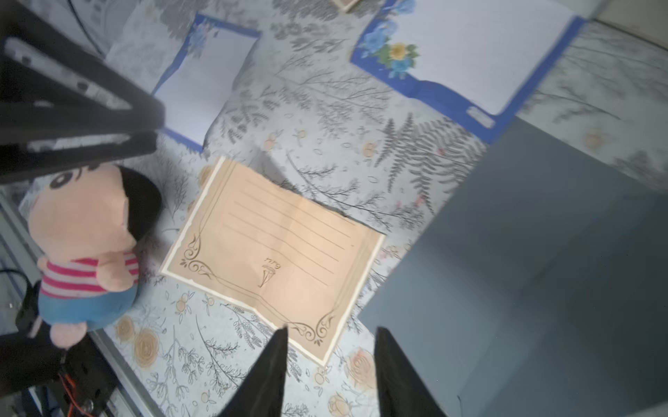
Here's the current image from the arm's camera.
- the paper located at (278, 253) offset left or right of the jaws: 6 centimetres to the left.
- sideways offset of the envelope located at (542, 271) from fingertips: 17 centimetres to the right.
